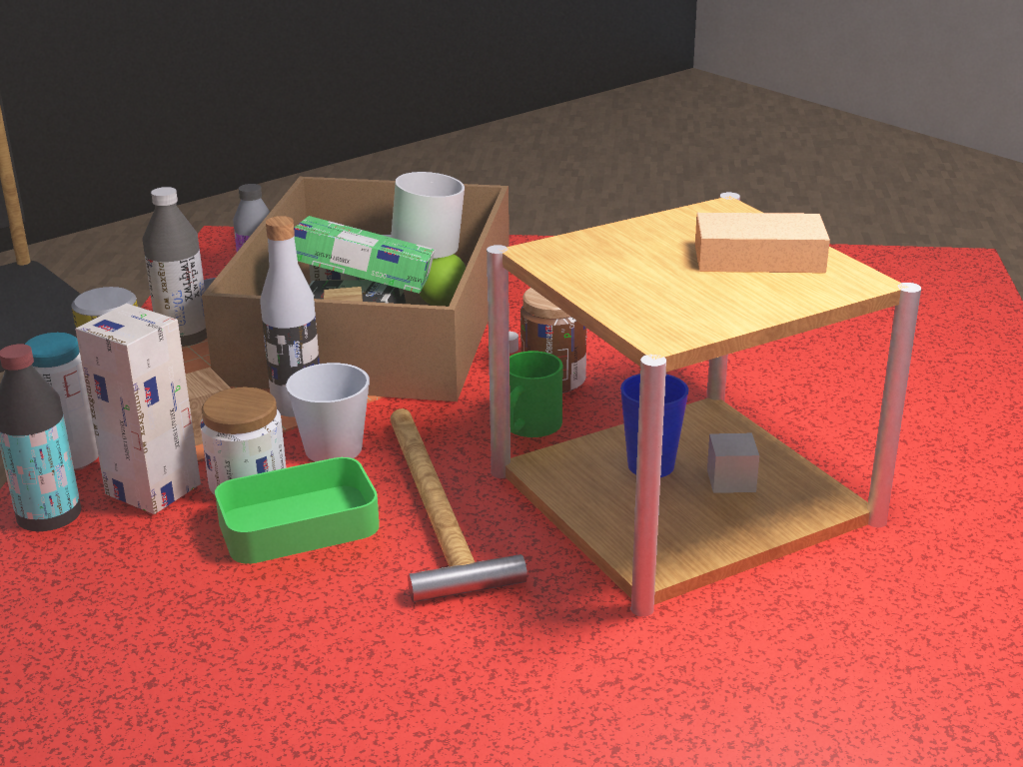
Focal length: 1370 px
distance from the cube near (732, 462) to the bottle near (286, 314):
0.52 meters
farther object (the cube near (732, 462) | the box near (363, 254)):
the box
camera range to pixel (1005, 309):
1.83 meters
